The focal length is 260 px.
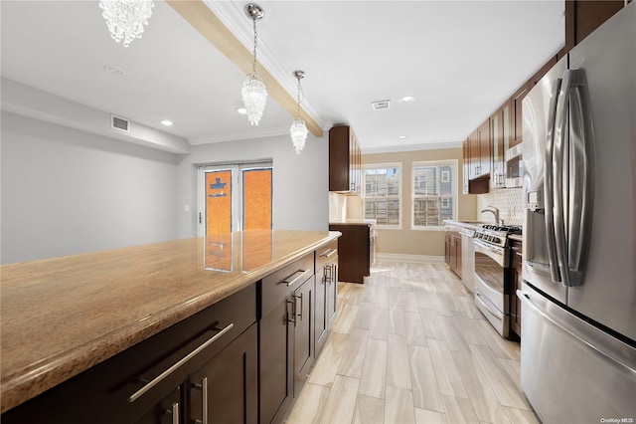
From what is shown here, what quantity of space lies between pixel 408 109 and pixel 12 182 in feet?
16.1

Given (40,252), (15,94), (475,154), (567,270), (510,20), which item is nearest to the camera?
(567,270)

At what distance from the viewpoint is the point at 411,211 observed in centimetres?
568

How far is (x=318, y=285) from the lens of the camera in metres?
1.82

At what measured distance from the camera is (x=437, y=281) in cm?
409

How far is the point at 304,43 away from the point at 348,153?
2.01 meters

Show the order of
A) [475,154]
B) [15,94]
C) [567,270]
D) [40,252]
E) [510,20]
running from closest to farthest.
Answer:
[567,270]
[510,20]
[15,94]
[40,252]
[475,154]

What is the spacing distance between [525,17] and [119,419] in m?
2.96

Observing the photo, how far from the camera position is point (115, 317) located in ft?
1.74

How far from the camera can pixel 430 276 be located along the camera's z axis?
439 centimetres

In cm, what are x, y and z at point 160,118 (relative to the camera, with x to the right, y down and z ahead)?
(-236, -139, 383)

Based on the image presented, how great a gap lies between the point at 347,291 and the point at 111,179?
3956 millimetres

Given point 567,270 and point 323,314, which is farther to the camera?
point 323,314

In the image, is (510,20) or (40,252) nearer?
(510,20)

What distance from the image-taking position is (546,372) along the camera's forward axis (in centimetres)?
128

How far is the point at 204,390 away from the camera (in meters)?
0.72

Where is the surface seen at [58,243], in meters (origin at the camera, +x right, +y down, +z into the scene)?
(-3.38, 0.41, 3.32)

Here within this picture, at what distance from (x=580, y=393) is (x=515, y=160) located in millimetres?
2437

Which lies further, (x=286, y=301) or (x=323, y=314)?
(x=323, y=314)

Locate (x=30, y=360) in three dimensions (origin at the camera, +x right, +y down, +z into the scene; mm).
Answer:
(-418, 216, 371)

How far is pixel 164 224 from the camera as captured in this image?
4871 mm

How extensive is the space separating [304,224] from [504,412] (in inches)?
128

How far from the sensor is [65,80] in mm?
2688
